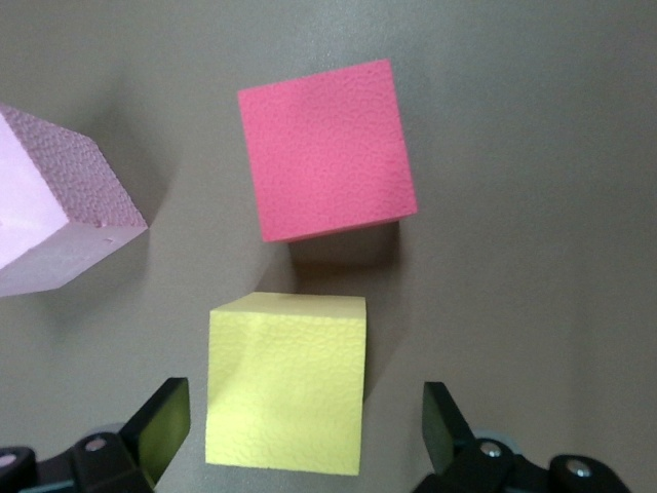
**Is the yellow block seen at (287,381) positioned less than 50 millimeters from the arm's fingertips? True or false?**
true

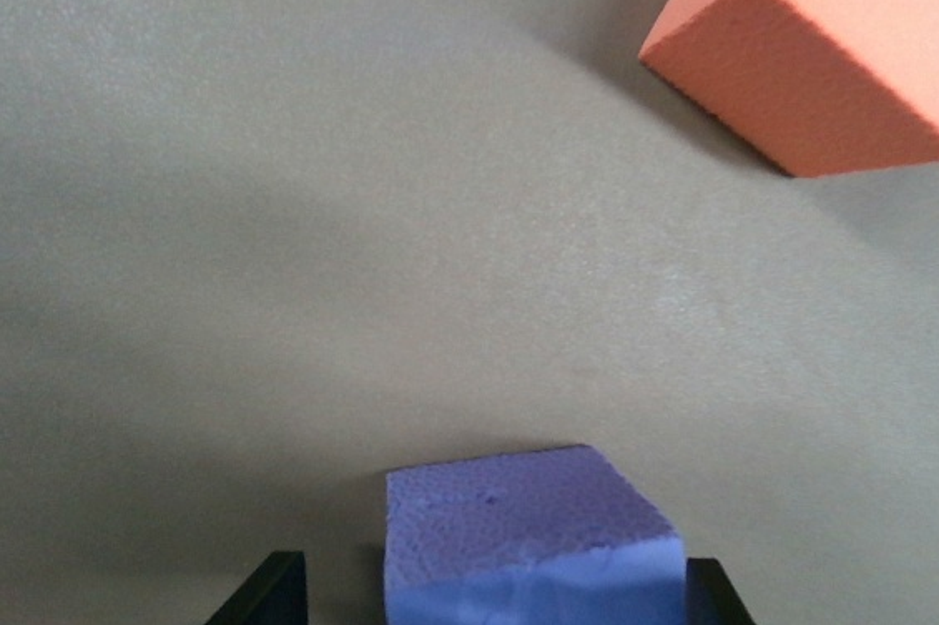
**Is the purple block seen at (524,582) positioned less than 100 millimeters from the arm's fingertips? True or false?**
true

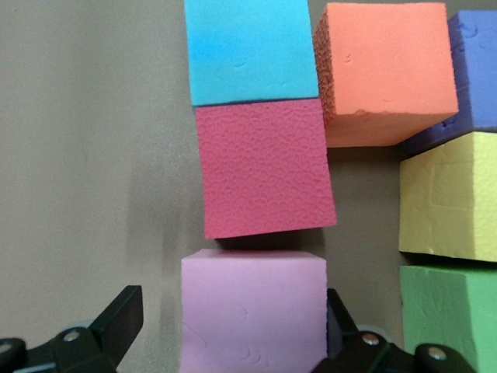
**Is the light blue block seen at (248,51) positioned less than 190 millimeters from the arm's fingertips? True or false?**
true

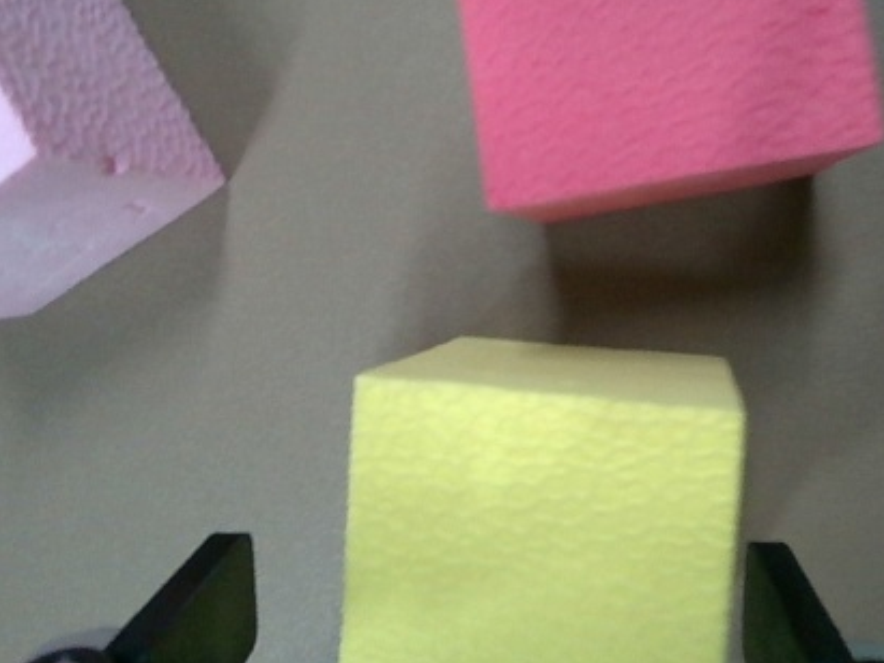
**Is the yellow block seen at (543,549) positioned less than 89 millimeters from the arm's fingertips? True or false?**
true

